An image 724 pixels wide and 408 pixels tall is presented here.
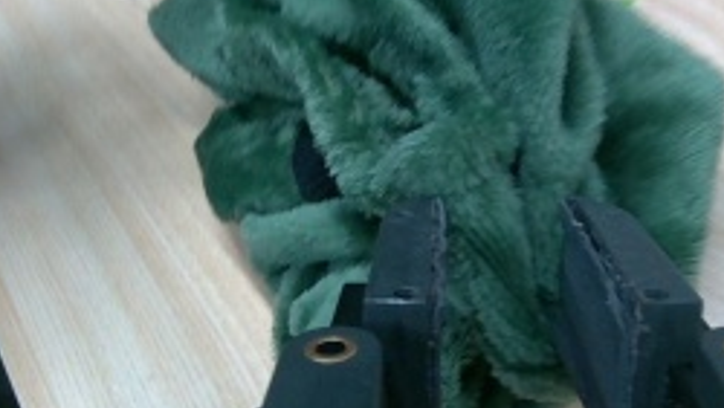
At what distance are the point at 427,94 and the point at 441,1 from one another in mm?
24

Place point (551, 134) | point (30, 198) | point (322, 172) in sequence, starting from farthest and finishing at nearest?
point (30, 198) > point (322, 172) > point (551, 134)

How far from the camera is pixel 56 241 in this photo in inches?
9.41

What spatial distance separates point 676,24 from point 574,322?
0.15 m

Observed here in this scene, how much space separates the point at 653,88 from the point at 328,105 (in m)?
0.07

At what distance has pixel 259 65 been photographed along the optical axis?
0.508 ft

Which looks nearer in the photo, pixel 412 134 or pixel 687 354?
pixel 687 354

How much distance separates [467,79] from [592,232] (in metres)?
0.05

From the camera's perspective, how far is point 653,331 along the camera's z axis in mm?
67

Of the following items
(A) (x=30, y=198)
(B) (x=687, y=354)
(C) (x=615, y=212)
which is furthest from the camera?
(A) (x=30, y=198)

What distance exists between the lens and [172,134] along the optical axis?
0.25 m

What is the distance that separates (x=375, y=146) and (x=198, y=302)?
10.7 centimetres

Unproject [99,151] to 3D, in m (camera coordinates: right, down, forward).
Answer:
(-0.101, -0.020, 0.259)

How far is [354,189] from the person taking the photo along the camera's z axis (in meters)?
0.12

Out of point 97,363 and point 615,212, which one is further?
point 97,363

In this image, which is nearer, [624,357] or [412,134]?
[624,357]

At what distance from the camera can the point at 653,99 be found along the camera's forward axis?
130 millimetres

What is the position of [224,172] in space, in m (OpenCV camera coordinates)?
(-0.037, -0.009, 0.178)

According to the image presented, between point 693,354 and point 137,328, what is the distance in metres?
0.18

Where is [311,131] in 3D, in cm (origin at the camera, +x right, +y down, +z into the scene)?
(-1.1, -1.7, 14.6)

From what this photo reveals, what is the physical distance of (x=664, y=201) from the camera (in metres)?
0.12

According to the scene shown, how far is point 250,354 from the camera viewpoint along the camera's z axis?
184 mm

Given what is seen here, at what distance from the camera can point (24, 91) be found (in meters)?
0.30
